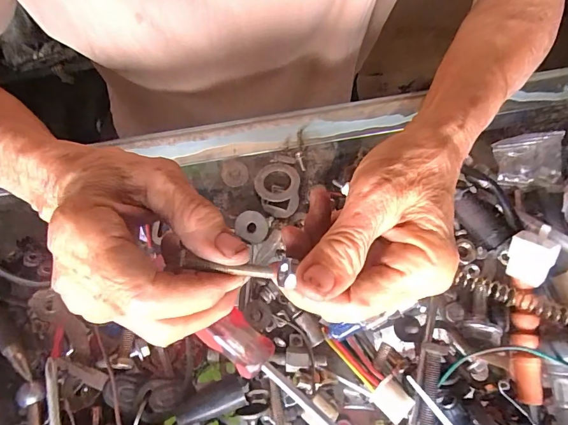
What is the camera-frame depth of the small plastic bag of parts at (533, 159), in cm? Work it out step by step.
Edges: (494, 159), (562, 159)
Real size across the line of sight ≈ 4.9 cm
Apparent size = 562 − 494 = 68 px
Focal length ≈ 390 px
Distance = focal length × real size ÷ apparent size = 390 × 4.9 ÷ 68 = 28.1 cm
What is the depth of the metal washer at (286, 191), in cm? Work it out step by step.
Edges: (254, 182), (300, 182)
Real size across the line of sight ≈ 3.4 cm
Apparent size = 300 − 254 = 46 px
Distance = focal length × real size ÷ apparent size = 390 × 3.4 ÷ 46 = 28.8 cm
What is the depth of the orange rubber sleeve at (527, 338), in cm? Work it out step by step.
Edges: (522, 282), (527, 405)
Real size across the line of sight ≈ 7.7 cm
Apparent size = √((527 − 522)² + (405 − 282)²) = 123 px
Distance = focal length × real size ÷ apparent size = 390 × 7.7 ÷ 123 = 24.4 cm
